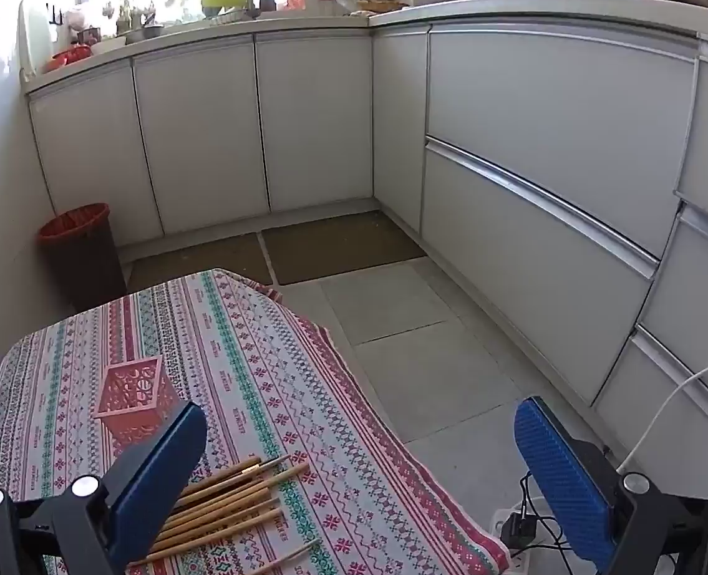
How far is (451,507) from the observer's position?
0.347 m

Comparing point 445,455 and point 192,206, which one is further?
point 192,206

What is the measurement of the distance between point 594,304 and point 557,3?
522 mm

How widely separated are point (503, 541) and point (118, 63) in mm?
1527

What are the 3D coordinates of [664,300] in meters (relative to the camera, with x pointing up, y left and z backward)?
(-0.016, -0.453, -0.427)

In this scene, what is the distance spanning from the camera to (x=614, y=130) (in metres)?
0.448

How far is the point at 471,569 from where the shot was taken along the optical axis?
0.273m

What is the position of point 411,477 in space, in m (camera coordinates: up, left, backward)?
(-0.201, -0.060, -0.371)

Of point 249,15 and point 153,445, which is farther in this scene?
point 249,15

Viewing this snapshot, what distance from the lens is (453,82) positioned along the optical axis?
0.809 metres

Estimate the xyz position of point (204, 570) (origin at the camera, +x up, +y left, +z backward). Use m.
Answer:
(-0.269, 0.144, -0.273)

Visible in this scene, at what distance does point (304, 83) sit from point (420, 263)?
0.720 metres

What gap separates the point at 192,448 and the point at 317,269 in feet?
3.688

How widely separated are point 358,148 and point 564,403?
108.1 cm

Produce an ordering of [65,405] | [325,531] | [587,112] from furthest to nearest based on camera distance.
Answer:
[587,112], [65,405], [325,531]

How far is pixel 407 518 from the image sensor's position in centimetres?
32.3

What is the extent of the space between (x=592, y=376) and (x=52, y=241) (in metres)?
1.373

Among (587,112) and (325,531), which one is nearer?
(325,531)

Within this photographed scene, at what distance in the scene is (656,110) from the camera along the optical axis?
1.184 feet

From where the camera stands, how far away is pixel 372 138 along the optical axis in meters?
1.348

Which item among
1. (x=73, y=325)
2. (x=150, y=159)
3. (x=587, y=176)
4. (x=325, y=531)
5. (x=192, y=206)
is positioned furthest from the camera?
(x=192, y=206)

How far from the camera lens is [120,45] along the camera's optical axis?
3.369ft

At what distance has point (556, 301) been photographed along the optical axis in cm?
67.3
